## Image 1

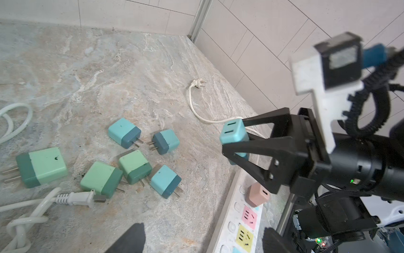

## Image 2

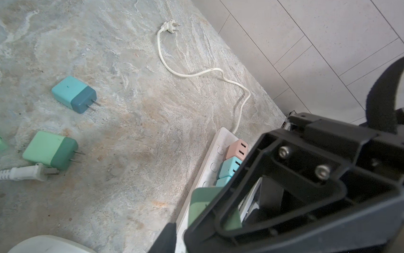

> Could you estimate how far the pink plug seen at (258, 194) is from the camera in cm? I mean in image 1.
The pink plug seen at (258, 194) appears at a camera distance of 31.4 centimeters.
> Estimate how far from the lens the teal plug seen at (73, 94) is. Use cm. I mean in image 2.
From where the picture was taken, the teal plug seen at (73, 94) is about 26.5 centimeters away.
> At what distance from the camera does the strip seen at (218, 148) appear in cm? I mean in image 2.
The z-distance from the camera to the strip seen at (218, 148) is 34.9 centimeters.
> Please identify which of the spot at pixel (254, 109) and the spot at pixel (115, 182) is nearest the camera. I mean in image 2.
The nearer to the camera, of the spot at pixel (254, 109) and the spot at pixel (115, 182), is the spot at pixel (115, 182).
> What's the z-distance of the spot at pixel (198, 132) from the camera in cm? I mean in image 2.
The depth at the spot at pixel (198, 132) is 38.1 centimeters.
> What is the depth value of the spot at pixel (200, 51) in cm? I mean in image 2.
From where the picture was taken, the spot at pixel (200, 51) is about 51.1 centimeters away.
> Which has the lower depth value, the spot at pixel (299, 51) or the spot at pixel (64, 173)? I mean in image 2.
Between the spot at pixel (299, 51) and the spot at pixel (64, 173), the one more in the foreground is the spot at pixel (64, 173).
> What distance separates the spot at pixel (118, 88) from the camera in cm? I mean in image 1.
Measured from the camera, the spot at pixel (118, 88) is 39.9 centimeters away.
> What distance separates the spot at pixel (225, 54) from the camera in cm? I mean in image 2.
The depth of the spot at pixel (225, 54) is 57.1 centimeters.
